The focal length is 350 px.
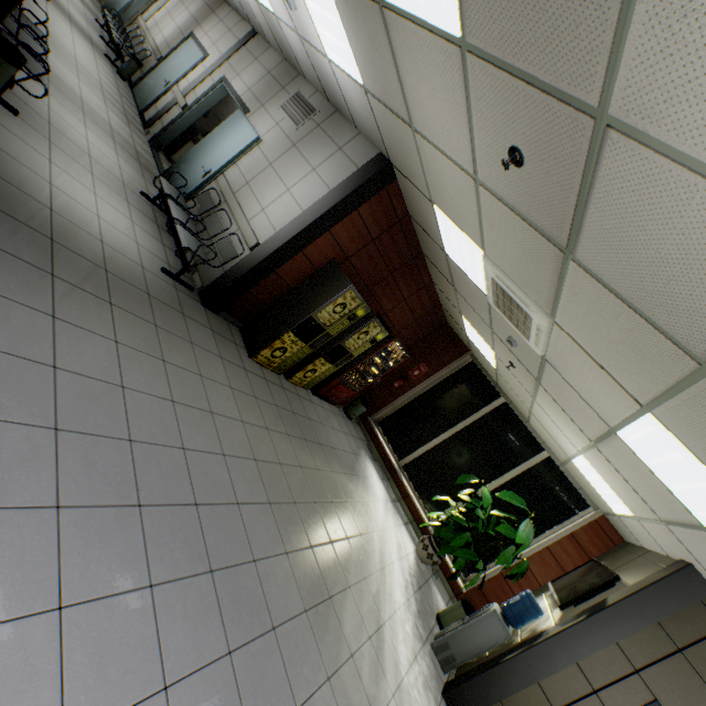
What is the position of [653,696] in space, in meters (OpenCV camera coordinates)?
(3.16, 3.62, 3.71)

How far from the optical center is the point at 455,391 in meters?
8.49

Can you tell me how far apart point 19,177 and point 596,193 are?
15.4 ft

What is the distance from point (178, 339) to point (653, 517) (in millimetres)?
5882

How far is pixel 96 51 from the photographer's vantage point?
28.3 ft

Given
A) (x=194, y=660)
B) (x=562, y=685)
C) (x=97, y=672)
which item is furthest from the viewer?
(x=562, y=685)

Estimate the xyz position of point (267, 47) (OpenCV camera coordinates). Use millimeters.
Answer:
(-1758, -6271, 7258)

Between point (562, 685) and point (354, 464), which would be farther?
point (354, 464)

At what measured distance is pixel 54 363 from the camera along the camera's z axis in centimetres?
245

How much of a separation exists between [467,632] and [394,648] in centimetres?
135

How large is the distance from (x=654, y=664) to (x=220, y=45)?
13.0m

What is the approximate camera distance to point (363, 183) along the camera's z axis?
4758 millimetres

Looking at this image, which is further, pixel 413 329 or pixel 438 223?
pixel 413 329

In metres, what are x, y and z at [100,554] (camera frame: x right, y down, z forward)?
(-1.41, 1.13, 1.98)

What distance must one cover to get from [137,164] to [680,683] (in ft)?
33.7

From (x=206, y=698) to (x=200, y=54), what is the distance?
11.5m

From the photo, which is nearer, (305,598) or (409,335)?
(305,598)

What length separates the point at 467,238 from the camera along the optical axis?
3916 mm

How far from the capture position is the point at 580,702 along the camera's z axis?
3900mm

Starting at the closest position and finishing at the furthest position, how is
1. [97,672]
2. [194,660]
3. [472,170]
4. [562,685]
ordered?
1. [97,672]
2. [194,660]
3. [472,170]
4. [562,685]

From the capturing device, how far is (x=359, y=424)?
8914 mm

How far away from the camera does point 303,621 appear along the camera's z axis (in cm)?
304

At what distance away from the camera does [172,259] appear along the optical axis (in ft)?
17.0
